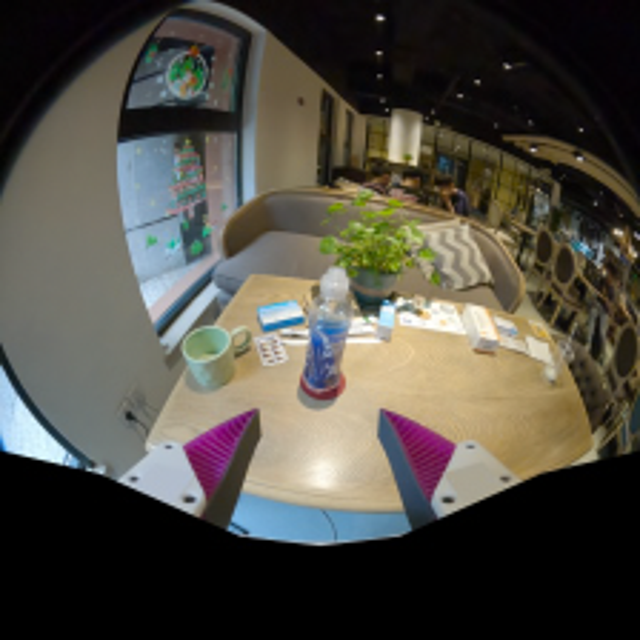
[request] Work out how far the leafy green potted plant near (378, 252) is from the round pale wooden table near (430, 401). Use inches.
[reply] 14.2 inches
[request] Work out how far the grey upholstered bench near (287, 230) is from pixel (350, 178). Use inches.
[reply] 117.5 inches
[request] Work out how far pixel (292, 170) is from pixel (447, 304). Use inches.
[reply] 91.9 inches
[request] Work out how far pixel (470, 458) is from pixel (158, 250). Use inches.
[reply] 53.2 inches
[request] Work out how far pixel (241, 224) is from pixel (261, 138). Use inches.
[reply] 33.0 inches
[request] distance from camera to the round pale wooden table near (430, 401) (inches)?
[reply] 17.9 inches
